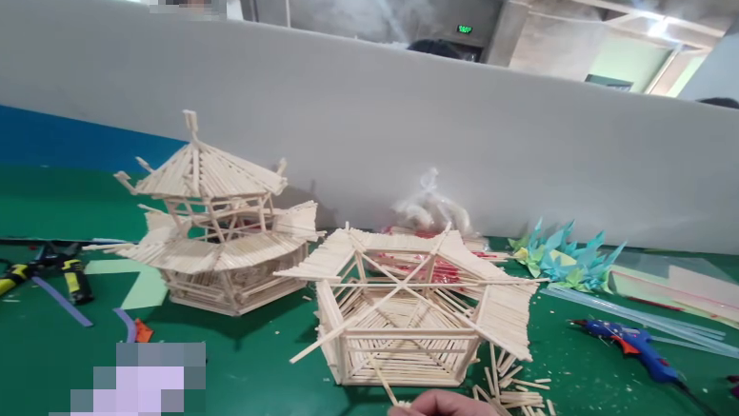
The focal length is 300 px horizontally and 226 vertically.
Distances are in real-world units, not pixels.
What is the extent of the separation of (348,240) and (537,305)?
1.152ft

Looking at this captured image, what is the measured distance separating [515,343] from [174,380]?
35.5cm

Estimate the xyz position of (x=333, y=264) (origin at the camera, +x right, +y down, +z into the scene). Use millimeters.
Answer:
(-43, 90, 363)

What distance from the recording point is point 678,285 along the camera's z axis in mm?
540

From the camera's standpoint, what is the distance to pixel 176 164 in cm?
36.3

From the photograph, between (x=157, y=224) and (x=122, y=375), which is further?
(x=157, y=224)

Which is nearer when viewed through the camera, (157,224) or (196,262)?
(196,262)

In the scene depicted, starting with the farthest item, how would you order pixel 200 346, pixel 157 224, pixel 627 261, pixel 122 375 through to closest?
pixel 627 261 > pixel 157 224 > pixel 200 346 > pixel 122 375

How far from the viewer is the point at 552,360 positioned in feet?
1.083

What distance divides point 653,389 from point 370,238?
1.511ft

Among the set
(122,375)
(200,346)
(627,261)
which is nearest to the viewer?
(122,375)

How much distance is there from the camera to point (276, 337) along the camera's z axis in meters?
0.363

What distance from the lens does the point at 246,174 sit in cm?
38.4

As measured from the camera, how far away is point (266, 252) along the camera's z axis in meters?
0.385

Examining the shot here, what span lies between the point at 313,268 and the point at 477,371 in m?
0.263

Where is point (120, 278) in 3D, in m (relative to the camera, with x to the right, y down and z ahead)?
(-0.358, 0.141, 0.475)

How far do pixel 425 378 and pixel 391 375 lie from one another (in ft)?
0.131

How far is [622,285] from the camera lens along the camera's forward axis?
53.1cm

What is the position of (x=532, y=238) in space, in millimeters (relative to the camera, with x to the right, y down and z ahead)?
(338, 82, 586)

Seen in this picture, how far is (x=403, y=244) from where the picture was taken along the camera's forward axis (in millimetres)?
425

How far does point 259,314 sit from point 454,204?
1.390 feet

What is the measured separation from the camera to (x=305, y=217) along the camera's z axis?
0.489m

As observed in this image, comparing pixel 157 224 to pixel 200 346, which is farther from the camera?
pixel 157 224
